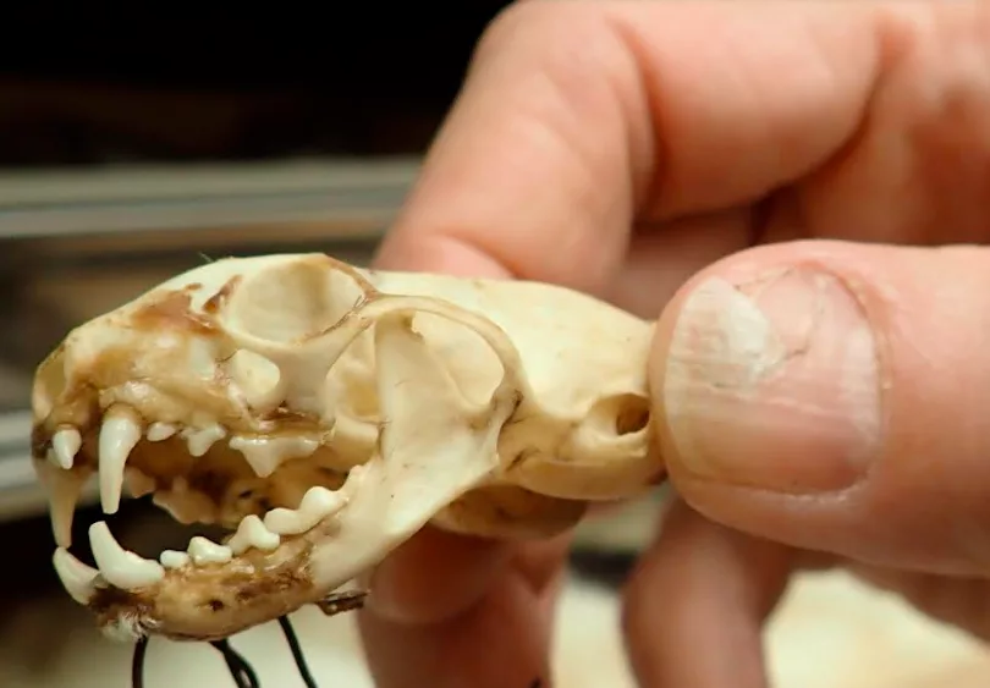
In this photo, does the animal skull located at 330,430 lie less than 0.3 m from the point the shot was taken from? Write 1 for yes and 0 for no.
1
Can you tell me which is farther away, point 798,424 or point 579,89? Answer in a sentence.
Seen from the camera, of point 798,424 and point 579,89 the further one is point 579,89.
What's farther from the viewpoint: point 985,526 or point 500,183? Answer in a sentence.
Of point 985,526 and point 500,183, the one sitting further away is point 500,183.
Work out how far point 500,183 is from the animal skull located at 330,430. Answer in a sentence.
Point 500,183 and the animal skull located at 330,430 sit about 0.055 m from each other.
